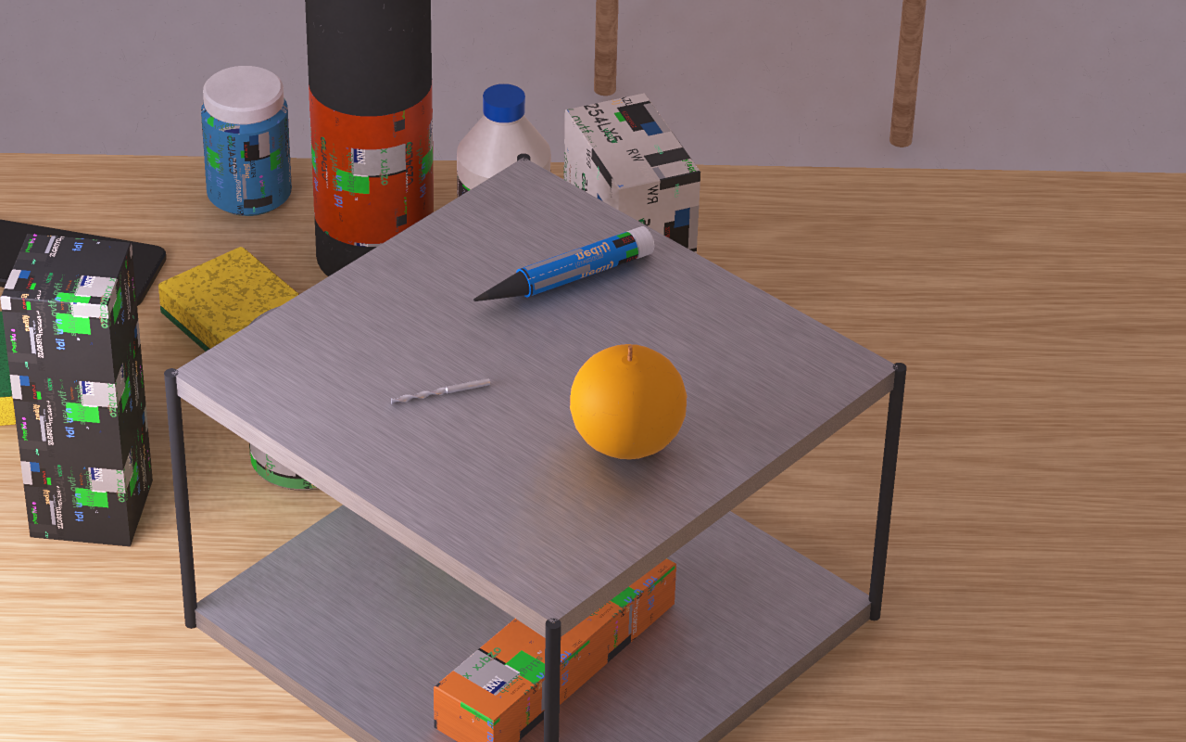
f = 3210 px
- range to the marker near (574, 265): 2.01 meters
- greater camera distance (the jar near (246, 141), the box near (515, 664)): The jar
- lens-to-surface at (370, 550) distance: 2.12 meters
- farther from lens, the surface at (683, 53) or the surface at (766, 277): The surface at (683, 53)
- the surface at (370, 550) ↔ the marker near (574, 265) distance: 0.25 meters
- measured depth of the surface at (80, 501): 2.11 meters
- depth reading for the surface at (758, 597): 2.09 meters
- the surface at (995, 657) depth (from camera): 2.07 meters
